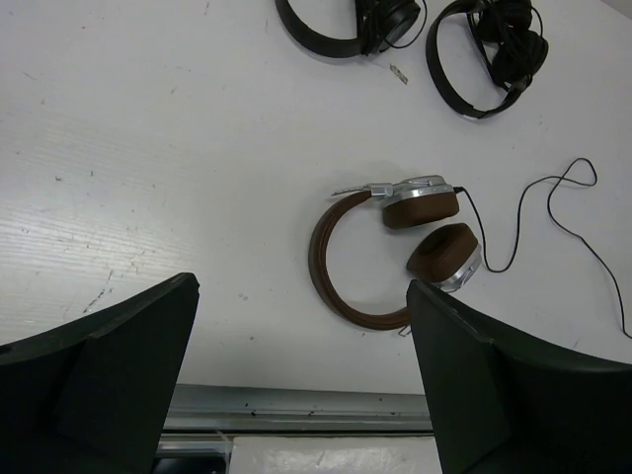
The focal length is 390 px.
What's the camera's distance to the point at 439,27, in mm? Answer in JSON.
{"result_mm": 526}
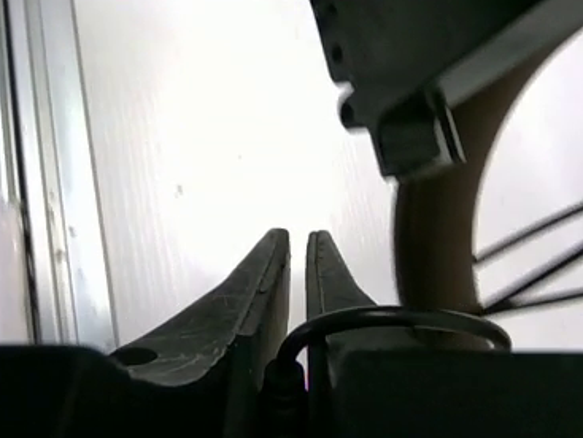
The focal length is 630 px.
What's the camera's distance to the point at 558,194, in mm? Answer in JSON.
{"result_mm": 386}
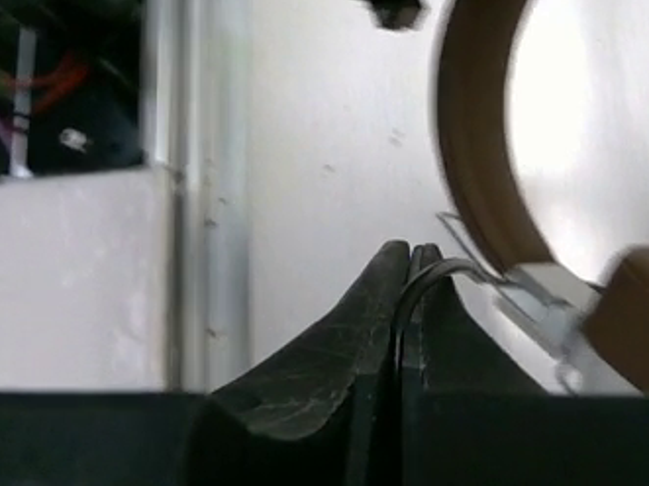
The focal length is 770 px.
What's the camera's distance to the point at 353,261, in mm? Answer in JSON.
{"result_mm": 414}
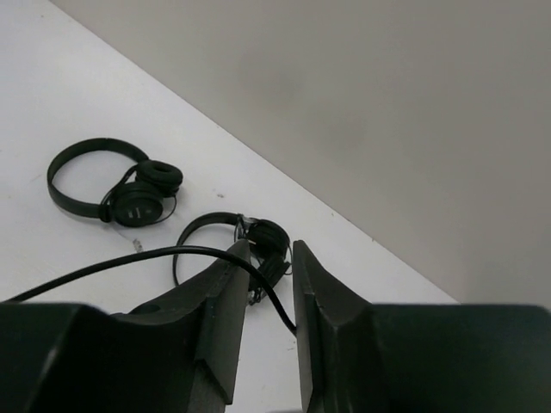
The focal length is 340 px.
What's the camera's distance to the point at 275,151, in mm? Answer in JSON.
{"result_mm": 658}
